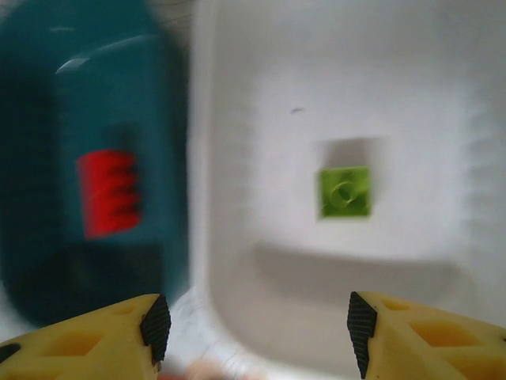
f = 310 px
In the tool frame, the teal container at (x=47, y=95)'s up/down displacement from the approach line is 3 cm up.
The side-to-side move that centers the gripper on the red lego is 12 cm to the left.
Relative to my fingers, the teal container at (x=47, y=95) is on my left.
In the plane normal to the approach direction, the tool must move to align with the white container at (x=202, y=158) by 3 cm to the left and 1 cm up.
